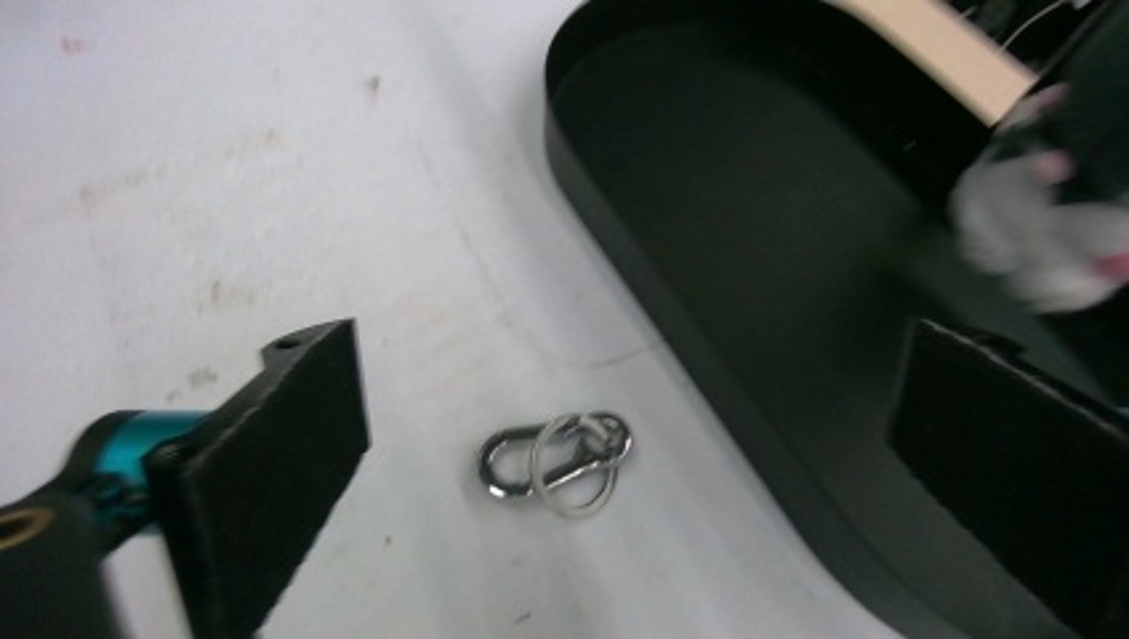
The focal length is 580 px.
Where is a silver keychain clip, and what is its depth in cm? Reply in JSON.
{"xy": [600, 451], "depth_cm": 17.8}
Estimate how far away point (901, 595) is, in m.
0.150
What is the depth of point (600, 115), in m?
0.255
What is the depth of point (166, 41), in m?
0.262
